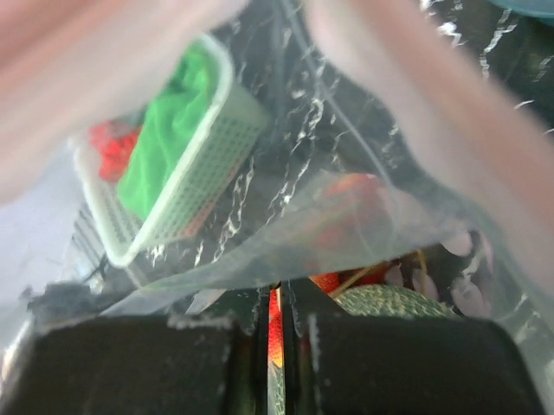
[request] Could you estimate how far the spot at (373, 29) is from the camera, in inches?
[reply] Roughly 12.7 in
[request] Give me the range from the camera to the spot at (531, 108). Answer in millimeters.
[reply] Roughly 235 mm
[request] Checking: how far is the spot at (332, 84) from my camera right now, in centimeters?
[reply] Roughly 34.7 cm
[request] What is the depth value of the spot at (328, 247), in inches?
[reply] Roughly 12.4 in
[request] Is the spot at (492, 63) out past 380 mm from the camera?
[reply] No
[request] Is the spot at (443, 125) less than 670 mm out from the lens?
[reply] Yes
